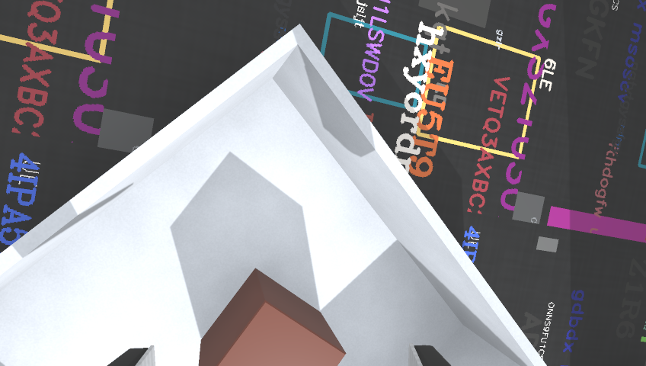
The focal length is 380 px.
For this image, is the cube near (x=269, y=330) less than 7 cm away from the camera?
No

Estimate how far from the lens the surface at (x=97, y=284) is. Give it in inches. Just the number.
6.0

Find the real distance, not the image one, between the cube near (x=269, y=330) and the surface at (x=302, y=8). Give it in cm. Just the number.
13.4

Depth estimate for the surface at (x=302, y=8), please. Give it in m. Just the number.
0.167

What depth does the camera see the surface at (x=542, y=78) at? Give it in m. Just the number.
0.204

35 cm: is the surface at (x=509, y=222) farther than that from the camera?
No

